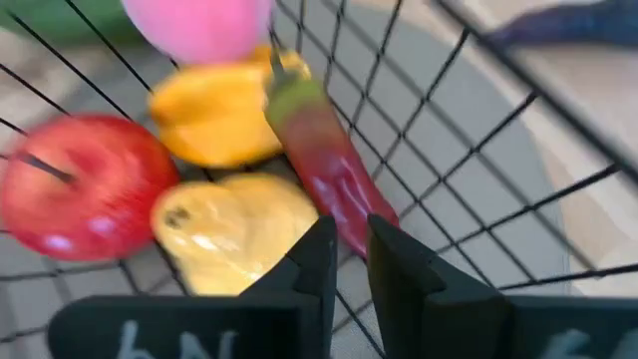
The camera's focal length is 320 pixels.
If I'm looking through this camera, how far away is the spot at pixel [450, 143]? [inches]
Roughly 8.8 in
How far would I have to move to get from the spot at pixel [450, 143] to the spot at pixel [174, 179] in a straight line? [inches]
Roughly 7.1 in
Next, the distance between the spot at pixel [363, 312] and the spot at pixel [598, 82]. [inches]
Roughly 9.4 in
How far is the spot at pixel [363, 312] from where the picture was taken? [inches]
Roughly 7.6 in
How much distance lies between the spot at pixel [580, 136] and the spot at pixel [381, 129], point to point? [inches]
Roughly 5.4 in
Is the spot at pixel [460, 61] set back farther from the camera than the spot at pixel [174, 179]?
Yes
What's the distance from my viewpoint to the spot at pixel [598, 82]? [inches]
Roughly 9.2 in
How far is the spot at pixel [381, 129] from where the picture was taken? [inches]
Roughly 9.1 in
